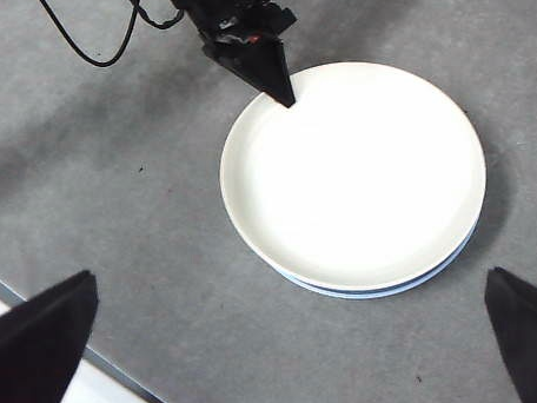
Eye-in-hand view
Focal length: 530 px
(1) Where does the blue plate at 376,294 sit relative to the end effector, in its frame, along all three axes? Roughly is fine. Tell me briefly.
Solution: 63 mm right, 164 mm down and 227 mm forward, relative to the hand.
(2) How far to the side of the end effector does the white plate at 353,172 lie? Roughly is fine. Tell me briefly.
Solution: 53 mm right to line up with the white plate at 353,172.
(3) Would the white plate at 353,172 remain out ahead of the end effector after it moves 200 mm forward? Return a boolean.
Solution: true
